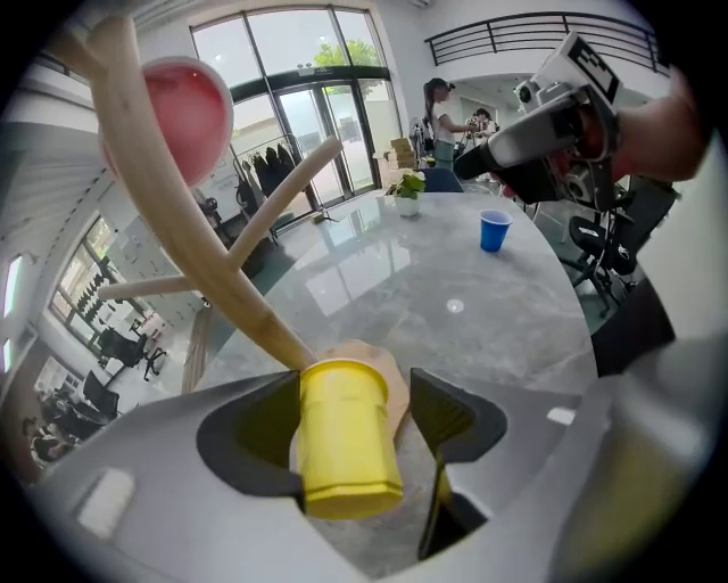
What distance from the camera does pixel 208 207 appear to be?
1510 millimetres

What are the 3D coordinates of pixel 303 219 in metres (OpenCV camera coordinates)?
(-1.120, -1.380, 3.225)

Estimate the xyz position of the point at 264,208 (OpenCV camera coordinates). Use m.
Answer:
(-0.068, -0.057, 0.108)

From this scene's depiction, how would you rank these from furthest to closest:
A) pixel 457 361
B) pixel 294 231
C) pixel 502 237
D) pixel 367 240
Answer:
pixel 294 231
pixel 367 240
pixel 502 237
pixel 457 361

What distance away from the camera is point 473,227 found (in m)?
0.418

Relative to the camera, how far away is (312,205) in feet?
10.597

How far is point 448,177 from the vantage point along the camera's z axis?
0.686 m

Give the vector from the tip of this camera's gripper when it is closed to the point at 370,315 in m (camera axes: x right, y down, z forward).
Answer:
(0.012, -0.004, 0.185)

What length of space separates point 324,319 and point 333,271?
143 millimetres

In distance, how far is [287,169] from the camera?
222.2 cm

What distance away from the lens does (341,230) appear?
589 millimetres

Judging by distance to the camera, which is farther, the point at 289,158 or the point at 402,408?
the point at 289,158

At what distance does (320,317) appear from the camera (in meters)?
0.322

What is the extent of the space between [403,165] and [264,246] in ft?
9.791

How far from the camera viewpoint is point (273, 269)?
213.9 cm

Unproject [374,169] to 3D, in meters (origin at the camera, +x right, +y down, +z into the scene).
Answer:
(0.355, -2.664, 3.393)

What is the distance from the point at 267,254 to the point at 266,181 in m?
1.147

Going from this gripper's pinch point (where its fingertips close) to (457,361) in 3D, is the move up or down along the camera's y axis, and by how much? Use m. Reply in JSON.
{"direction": "down", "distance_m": 0.046}

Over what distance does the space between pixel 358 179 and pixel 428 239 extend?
12.298 feet

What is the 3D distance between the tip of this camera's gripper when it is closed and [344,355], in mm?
140

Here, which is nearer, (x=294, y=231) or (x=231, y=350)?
(x=231, y=350)

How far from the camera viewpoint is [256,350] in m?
0.299

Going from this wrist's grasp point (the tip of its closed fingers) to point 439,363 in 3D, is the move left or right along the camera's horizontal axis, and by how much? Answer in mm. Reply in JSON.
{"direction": "right", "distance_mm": 100}

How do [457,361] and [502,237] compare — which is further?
[502,237]

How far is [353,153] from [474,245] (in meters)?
3.807

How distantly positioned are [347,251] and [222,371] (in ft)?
1.378

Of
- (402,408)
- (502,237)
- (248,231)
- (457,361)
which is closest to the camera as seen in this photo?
(248,231)
